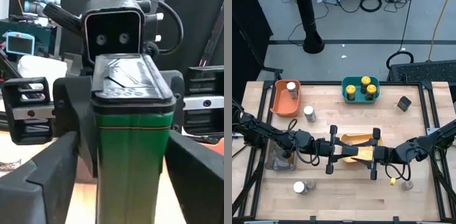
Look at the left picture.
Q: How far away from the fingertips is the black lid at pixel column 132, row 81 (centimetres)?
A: roughly 3.2 centimetres
